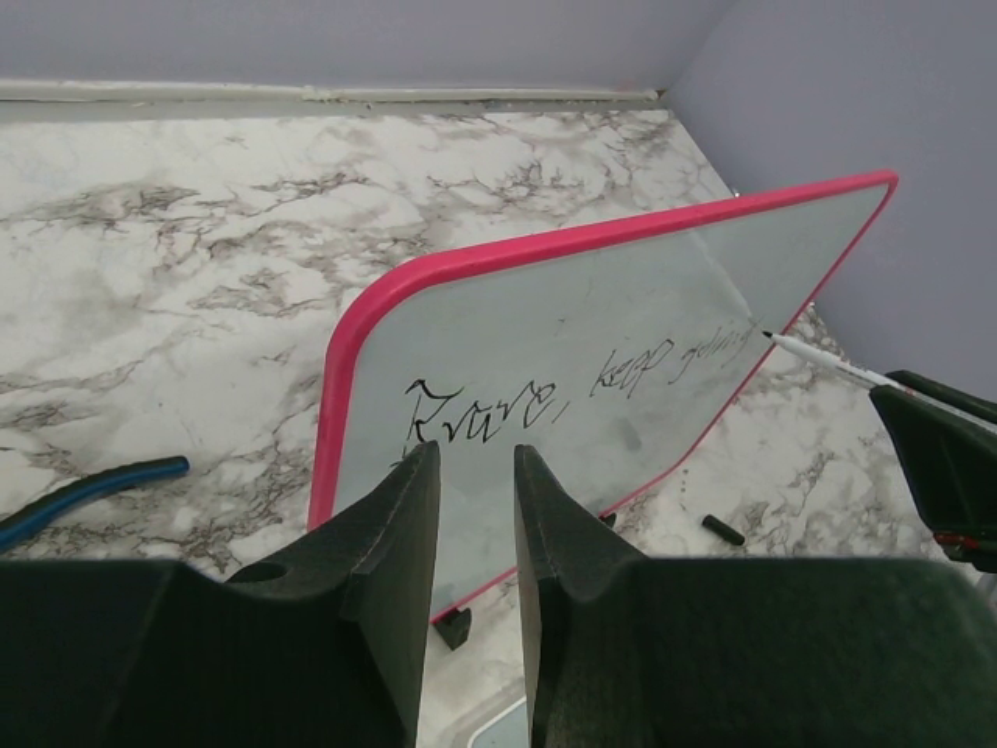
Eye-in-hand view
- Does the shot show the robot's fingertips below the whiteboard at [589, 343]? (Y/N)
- Y
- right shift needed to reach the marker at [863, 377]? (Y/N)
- Y
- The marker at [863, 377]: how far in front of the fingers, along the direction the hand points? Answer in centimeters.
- 13.5 centimeters
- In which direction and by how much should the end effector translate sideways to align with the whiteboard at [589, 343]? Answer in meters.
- right by 0.039 meters
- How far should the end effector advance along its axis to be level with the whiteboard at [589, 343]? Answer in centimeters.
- 7.9 centimeters
